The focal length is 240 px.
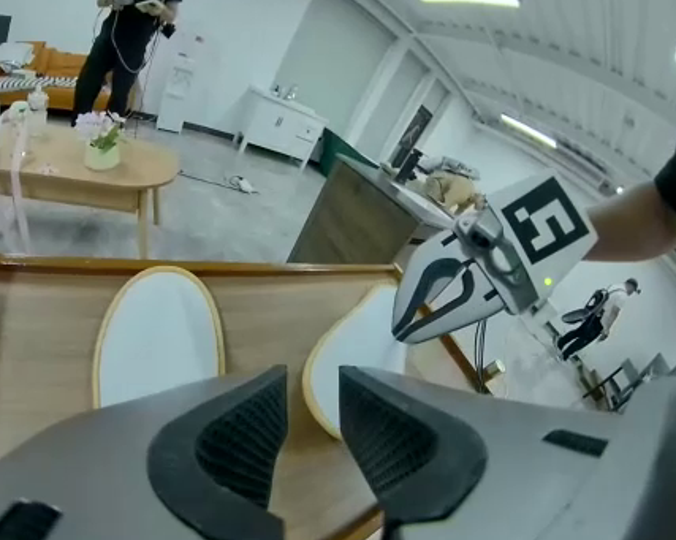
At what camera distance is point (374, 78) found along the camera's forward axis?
10.218ft

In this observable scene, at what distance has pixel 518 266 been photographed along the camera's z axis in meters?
0.18

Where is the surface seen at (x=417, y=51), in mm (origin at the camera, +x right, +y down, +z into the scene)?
(1393, -3509, 2978)

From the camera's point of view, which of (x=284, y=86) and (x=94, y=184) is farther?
(x=284, y=86)

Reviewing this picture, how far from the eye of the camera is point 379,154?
4.33 meters

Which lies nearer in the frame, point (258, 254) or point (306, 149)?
point (258, 254)

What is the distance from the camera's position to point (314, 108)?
3049 mm

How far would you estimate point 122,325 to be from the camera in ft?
0.50

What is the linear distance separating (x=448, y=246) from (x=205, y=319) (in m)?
0.24

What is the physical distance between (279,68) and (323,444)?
3.54 meters

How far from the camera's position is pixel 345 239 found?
88.6 centimetres

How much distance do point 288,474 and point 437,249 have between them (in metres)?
0.24

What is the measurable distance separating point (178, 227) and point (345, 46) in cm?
335.0

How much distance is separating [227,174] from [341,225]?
1583 millimetres

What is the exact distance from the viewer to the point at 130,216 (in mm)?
1004

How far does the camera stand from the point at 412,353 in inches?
13.23

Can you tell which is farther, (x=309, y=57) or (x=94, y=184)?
(x=309, y=57)

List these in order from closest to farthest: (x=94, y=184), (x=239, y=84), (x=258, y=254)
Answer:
(x=94, y=184) < (x=258, y=254) < (x=239, y=84)

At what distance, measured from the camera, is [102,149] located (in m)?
0.49

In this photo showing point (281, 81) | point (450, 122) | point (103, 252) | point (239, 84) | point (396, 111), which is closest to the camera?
point (103, 252)

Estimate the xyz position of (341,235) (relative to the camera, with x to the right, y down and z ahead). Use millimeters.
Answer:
(13, -132, 905)

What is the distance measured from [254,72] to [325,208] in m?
2.63

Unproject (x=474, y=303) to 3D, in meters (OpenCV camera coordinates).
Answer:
(0.121, 0.030, 0.203)
